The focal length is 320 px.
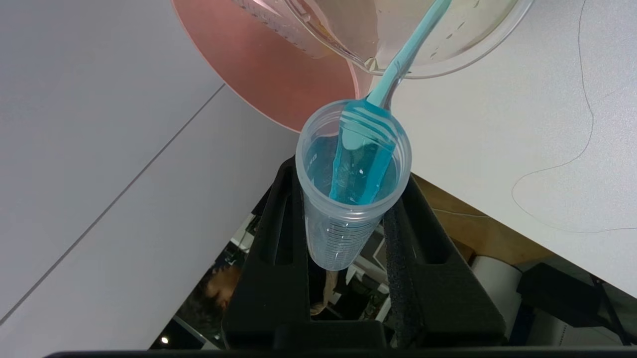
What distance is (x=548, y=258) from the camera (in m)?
1.473

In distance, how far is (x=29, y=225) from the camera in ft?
0.929

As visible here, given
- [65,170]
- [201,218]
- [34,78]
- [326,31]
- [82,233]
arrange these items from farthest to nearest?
[201,218]
[82,233]
[65,170]
[34,78]
[326,31]

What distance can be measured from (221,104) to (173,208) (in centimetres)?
16.6

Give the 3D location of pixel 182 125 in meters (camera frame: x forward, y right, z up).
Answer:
(0.392, -0.163, 0.063)

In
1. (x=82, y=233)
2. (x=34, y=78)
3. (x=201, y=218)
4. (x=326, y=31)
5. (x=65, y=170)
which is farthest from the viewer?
(x=201, y=218)

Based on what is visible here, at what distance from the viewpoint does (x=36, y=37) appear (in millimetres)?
214

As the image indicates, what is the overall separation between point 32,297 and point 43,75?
235mm

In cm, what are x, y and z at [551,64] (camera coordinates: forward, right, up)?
(18.4, 13.7, 6.5)

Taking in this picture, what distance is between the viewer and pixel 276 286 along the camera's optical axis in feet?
0.246

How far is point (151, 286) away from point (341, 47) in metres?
0.528

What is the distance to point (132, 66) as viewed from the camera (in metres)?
0.290

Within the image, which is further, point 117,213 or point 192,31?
point 117,213

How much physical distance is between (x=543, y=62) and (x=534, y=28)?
2.3cm

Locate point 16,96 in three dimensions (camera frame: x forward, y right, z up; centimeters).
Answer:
(22.3, -20.9, 5.6)

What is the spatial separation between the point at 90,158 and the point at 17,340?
21.5cm

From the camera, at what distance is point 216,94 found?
1.383 feet

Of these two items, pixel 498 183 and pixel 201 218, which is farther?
pixel 201 218

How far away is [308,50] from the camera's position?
0.780 feet

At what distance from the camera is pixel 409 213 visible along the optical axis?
0.097 m

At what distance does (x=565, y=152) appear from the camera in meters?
0.226

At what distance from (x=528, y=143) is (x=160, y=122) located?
0.356 m

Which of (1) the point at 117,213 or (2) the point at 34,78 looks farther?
(1) the point at 117,213
